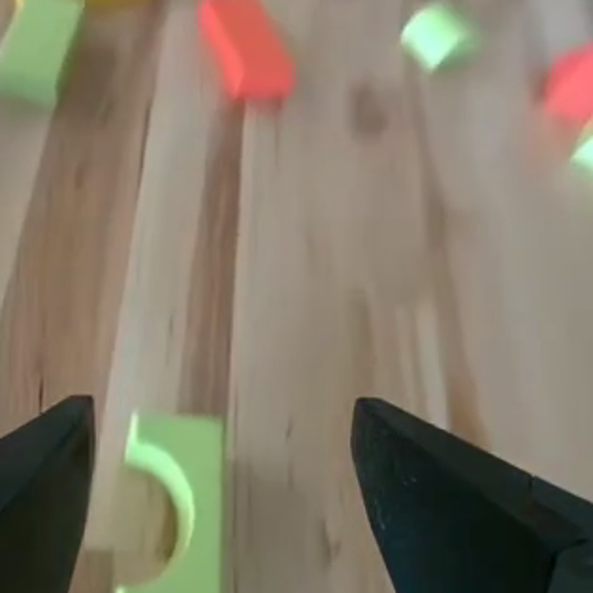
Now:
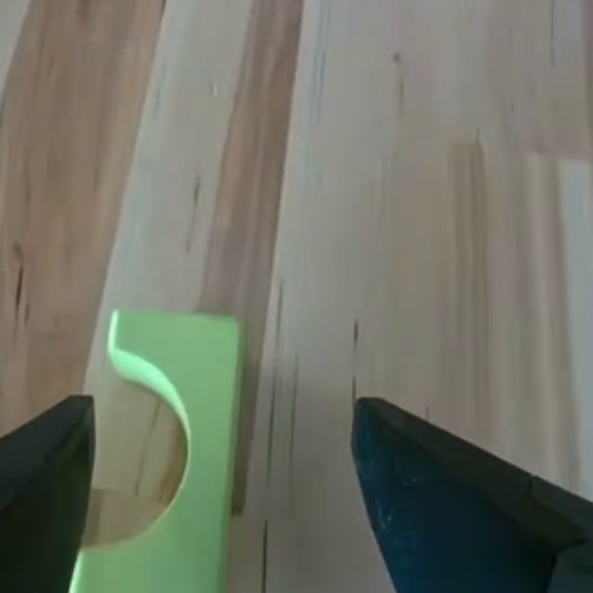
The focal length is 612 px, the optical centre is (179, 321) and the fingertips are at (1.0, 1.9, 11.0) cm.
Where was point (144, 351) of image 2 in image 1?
[156, 439]
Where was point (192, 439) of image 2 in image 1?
[195, 508]
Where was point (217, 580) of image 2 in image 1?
out of view
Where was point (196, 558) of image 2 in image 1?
[203, 589]
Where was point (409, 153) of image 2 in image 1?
[319, 299]
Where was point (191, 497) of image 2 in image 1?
[197, 548]
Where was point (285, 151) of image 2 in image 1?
[233, 294]
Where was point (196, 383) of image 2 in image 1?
[194, 467]
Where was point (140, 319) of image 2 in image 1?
[151, 419]
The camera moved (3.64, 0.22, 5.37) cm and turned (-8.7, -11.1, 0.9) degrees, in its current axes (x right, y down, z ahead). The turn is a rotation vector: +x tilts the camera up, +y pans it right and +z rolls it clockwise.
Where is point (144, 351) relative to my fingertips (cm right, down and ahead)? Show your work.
Match in image 1: (156, 439)
Lens distortion: small
With the camera's turn undone = (156, 439) rotated by (8.7, 11.1, -0.9) degrees = (276, 345)
Parallax in x = 276 - 144 = 132 px
Pixels from centre = 276 - 179 = 97 px
Depth = (focal length * move right - pixels from centre * move ahead) / parallax = (612 * 3.64 - 97 * 5.37) / 132 = (2227.68 - 520.89) / 132 = 1706.79 / 132 = 12.9 cm
Right of the camera = (x - centre x) * depth / focal length = (144 - 179) * 12.9 / 612 = -0.7 cm
Down from the camera = (y - centre y) * depth / focal length = (351 - 321) * 12.9 / 612 = 0.6 cm
Offset = (right, down, depth) - fingertips = (-0.7, 0.6, 12.9) - (1.0, 1.9, 11.0) = (-1.7, -1.3, 1.9) cm
Between the fingers? no
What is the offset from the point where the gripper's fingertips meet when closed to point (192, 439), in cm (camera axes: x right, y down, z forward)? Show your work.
Match in image 1: (195, 508)
Lens distortion: small
With the camera's turn undone = (195, 508) rotated by (8.7, 11.1, -0.9) degrees = (316, 412)
Parallax in x = 316 - 192 = 124 px
Pixels from centre = 316 - 179 = 137 px
Depth = (focal length * move right - pixels from centre * move ahead) / parallax = (612 * 3.64 - 137 * 5.37) / 124 = (2227.68 - 735.69) / 124 = 1491.99 / 124 = 12.0 cm
Right of the camera = (x - centre x) * depth / focal length = (192 - 179) * 12.0 / 612 = 0.3 cm
Down from the camera = (y - centre y) * depth / focal length = (439 - 321) * 12.0 / 612 = 2.3 cm
Offset = (right, down, depth) - fingertips = (0.3, 2.3, 12.0) - (1.0, 1.9, 11.0) = (-0.7, 0.4, 1.0) cm
Between the fingers? maybe
